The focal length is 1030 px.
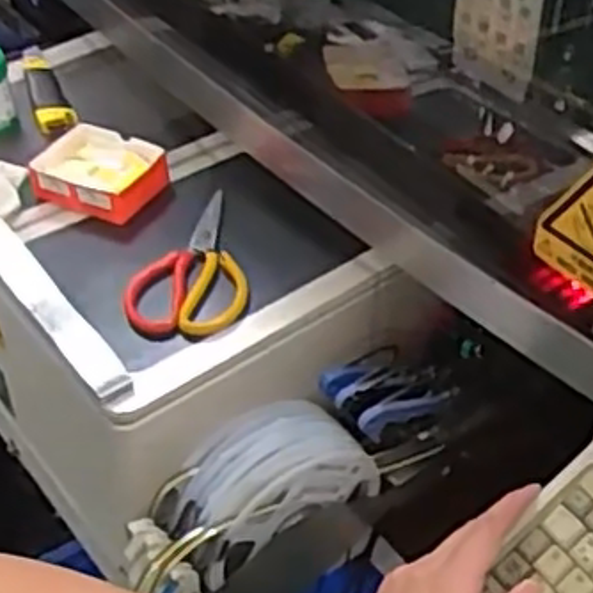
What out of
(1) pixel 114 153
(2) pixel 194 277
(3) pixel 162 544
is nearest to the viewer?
(3) pixel 162 544

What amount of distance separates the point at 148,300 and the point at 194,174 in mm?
208

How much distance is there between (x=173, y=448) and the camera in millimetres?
1104

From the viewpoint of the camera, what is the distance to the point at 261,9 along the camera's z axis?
135.1cm

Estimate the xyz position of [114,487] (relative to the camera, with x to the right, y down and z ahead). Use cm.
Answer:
(-19.6, 20.6, 112.5)

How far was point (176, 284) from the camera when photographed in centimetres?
94.4

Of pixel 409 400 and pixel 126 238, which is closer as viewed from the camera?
pixel 409 400

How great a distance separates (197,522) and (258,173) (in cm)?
37.9

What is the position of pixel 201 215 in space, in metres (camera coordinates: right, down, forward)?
(-0.089, -0.075, 1.000)

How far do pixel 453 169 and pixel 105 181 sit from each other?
1.142 feet

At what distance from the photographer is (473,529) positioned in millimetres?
569

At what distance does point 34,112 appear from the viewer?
1.15 metres

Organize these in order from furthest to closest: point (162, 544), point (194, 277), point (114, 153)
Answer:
point (114, 153), point (194, 277), point (162, 544)

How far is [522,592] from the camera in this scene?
0.54 metres

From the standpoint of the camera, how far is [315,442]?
853mm

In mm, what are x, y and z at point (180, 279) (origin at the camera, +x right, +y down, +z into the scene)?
(-104, -14, 947)

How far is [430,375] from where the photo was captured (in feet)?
3.05

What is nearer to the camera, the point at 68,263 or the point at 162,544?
the point at 162,544

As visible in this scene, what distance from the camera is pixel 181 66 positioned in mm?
1117

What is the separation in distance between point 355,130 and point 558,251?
1.191ft

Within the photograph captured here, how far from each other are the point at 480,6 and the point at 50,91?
21.32 inches

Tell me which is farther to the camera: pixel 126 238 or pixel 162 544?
pixel 126 238

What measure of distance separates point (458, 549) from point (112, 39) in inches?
33.96
